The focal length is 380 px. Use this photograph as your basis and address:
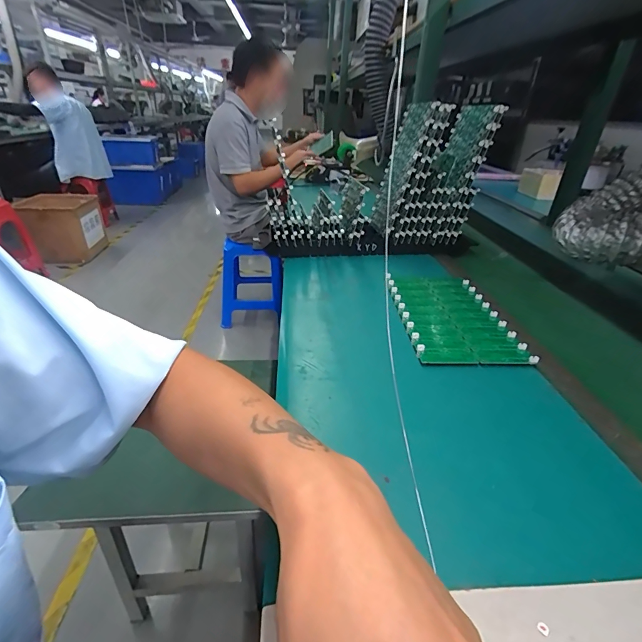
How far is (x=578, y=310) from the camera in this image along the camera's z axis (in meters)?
0.60

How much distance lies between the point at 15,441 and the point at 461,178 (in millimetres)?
763

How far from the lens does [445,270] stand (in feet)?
2.26

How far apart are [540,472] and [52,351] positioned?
38.2cm

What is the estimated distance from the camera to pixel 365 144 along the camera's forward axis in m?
1.64

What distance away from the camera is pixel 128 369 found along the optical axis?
26.9cm

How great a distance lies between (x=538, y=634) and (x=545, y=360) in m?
0.31

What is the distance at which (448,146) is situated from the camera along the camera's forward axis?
78.2 centimetres

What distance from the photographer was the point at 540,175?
140.9 cm

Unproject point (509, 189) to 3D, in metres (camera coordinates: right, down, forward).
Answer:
(0.798, -0.555, 1.595)

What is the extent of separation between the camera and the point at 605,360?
0.47 metres

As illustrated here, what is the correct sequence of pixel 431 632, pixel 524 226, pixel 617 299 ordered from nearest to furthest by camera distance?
pixel 431 632
pixel 617 299
pixel 524 226

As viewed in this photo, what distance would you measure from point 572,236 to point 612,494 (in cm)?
44.3

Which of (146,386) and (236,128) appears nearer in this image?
(146,386)

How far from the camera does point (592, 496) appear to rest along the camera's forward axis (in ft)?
0.97

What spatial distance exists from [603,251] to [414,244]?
31.1 centimetres

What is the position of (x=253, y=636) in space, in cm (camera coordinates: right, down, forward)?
(-14.8, 68.6, 81.9)

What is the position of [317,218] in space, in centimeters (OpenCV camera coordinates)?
(-0.7, -20.6, 75.9)

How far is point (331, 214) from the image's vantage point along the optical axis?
723 mm

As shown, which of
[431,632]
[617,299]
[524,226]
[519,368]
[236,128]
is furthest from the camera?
[236,128]

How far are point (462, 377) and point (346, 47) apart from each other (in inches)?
98.23

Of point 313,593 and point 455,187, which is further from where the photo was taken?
point 455,187

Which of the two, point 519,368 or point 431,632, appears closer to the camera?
point 431,632
